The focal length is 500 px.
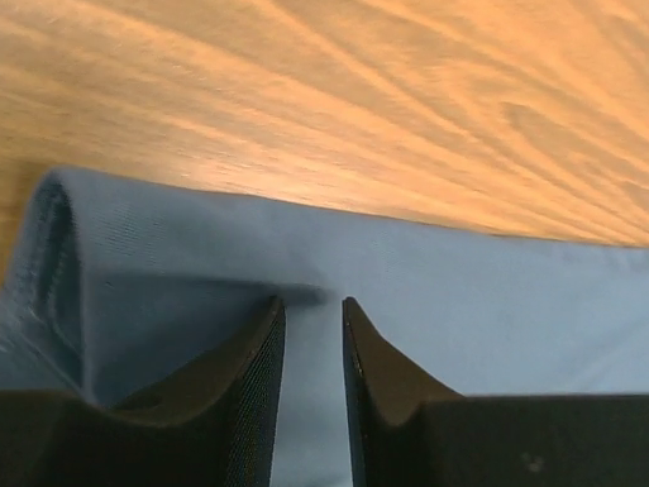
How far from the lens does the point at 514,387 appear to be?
0.248 meters

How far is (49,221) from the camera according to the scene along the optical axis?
4.68 inches

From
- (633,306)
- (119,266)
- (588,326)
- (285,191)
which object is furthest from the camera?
(633,306)

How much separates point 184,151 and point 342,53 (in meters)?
0.061

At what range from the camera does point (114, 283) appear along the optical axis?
130 mm

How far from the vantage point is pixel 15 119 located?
113 millimetres

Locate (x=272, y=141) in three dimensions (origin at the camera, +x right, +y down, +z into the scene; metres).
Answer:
(-0.016, -0.031, 0.149)

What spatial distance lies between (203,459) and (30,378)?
86 millimetres

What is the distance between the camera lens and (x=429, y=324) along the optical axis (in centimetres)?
20.4

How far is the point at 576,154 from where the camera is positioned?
0.242 metres

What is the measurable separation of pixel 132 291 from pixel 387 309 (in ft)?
0.311

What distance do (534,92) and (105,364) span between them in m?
0.199

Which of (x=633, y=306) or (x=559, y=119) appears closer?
(x=559, y=119)

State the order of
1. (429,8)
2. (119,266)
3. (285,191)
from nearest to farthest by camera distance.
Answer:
1. (119,266)
2. (285,191)
3. (429,8)

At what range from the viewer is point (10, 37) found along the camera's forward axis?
11.0cm

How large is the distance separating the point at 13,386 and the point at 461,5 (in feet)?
0.618

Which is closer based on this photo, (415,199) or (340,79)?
(340,79)

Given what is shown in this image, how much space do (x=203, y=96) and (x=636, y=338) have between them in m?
0.319

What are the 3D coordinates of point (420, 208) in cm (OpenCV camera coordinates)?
(3.7, -1.3, 18.8)

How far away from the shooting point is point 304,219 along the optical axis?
0.524 feet

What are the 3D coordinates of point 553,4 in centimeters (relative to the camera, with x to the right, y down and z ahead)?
(10.1, -10.5, 21.5)

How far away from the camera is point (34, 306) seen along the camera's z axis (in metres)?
0.120

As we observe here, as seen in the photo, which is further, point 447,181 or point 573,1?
point 573,1
